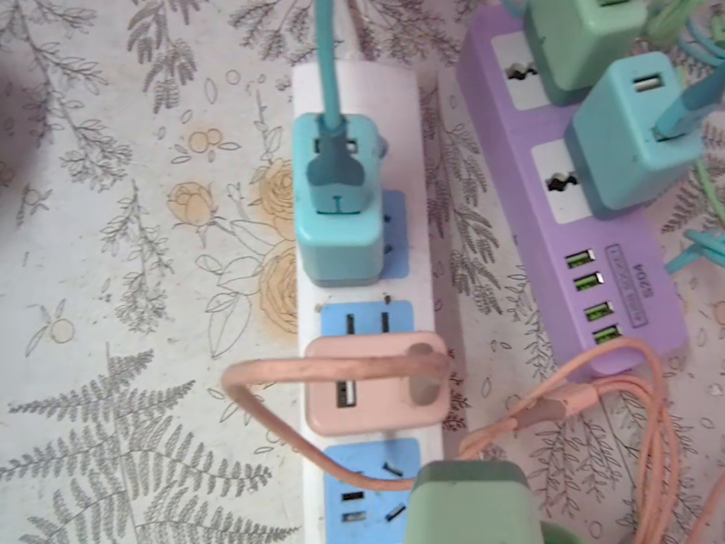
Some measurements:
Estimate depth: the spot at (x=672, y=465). The depth is 0.197m.
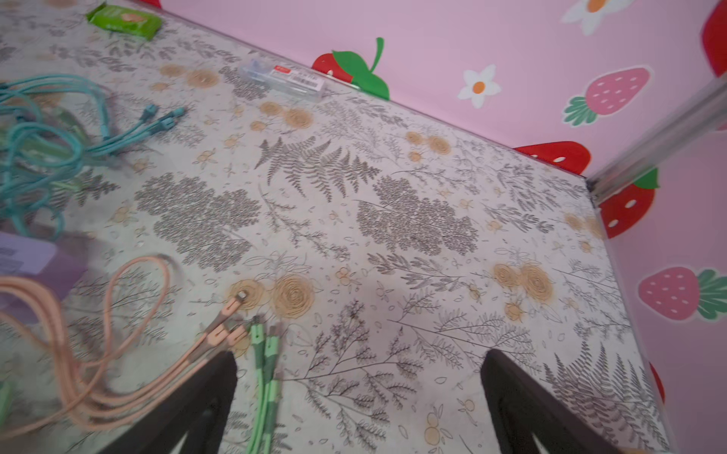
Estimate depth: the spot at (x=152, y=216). The depth is 0.248m.
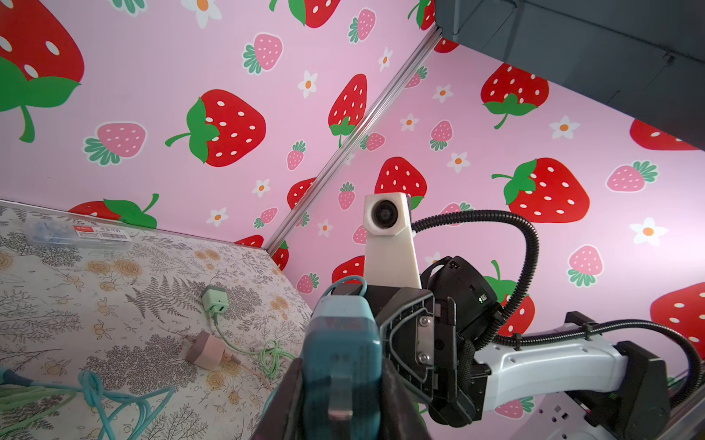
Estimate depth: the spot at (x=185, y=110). The depth is 0.488m.
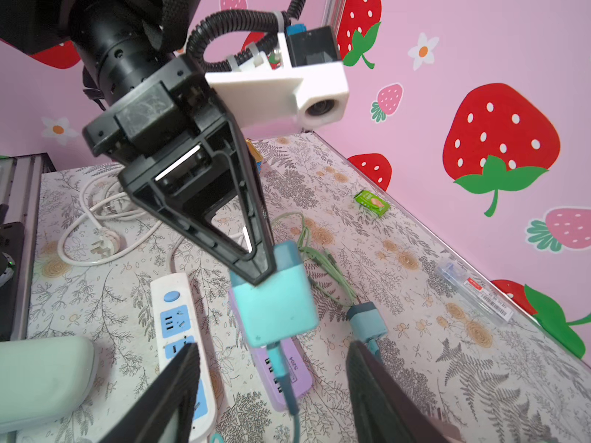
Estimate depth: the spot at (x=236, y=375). The depth is 0.315m.
